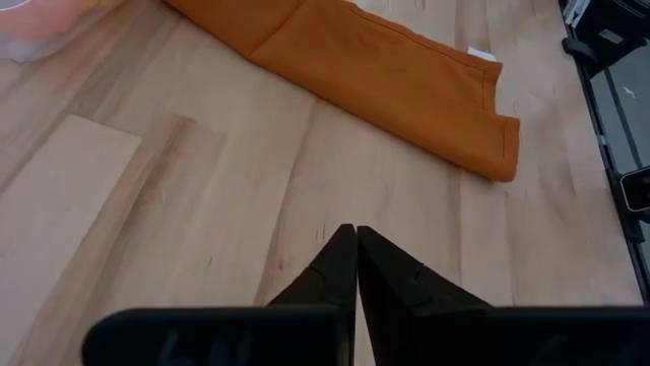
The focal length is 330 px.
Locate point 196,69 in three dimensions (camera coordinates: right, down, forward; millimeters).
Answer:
(-93, -83, 233)

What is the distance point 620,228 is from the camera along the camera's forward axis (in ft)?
1.09

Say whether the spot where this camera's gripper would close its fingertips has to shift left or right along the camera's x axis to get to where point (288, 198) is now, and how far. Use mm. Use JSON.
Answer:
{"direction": "left", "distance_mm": 35}

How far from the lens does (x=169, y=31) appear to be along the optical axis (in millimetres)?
238

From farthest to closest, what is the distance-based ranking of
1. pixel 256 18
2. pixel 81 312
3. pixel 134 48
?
pixel 256 18
pixel 134 48
pixel 81 312

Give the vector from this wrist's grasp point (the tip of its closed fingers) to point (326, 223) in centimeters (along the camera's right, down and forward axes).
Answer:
(-1.1, 0.5, 11.0)

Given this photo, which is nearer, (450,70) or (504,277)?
(504,277)

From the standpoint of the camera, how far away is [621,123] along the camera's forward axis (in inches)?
16.52

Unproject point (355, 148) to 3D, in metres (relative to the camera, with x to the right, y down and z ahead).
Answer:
(0.022, -0.029, 0.255)

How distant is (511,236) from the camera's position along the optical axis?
275mm

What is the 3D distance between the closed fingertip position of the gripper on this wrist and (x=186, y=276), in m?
0.11

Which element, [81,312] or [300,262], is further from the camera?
[300,262]

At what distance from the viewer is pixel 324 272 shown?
7.2cm

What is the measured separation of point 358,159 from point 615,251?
0.28 m

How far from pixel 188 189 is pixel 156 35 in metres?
0.12

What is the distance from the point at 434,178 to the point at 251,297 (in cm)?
17.1

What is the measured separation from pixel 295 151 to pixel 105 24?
15.5cm

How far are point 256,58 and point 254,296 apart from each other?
171 millimetres

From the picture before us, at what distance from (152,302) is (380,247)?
5.37 inches

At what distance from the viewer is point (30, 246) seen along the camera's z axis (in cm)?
15.7

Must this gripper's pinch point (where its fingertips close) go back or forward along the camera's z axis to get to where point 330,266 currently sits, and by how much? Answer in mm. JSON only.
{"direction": "back", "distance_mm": 35}

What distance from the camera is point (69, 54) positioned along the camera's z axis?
204mm

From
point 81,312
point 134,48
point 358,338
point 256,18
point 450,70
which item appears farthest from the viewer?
point 450,70

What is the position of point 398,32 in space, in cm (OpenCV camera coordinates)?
(7.1, -15.4, 32.6)

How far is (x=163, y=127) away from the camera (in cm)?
20.6

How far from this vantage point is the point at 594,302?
0.914ft
